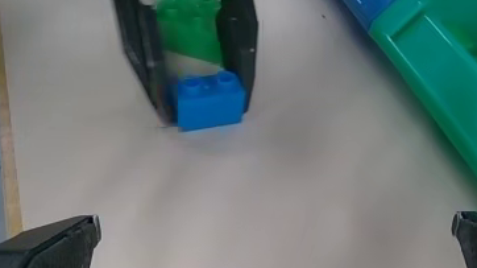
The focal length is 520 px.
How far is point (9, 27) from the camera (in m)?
0.28
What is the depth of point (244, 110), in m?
0.25
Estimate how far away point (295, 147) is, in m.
0.25
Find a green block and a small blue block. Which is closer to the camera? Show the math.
Green block: at (187, 12), depth ≈ 26.6 cm
Small blue block: at (207, 100), depth ≈ 23.5 cm
Depths: 23.5 < 26.6
Answer: small blue block
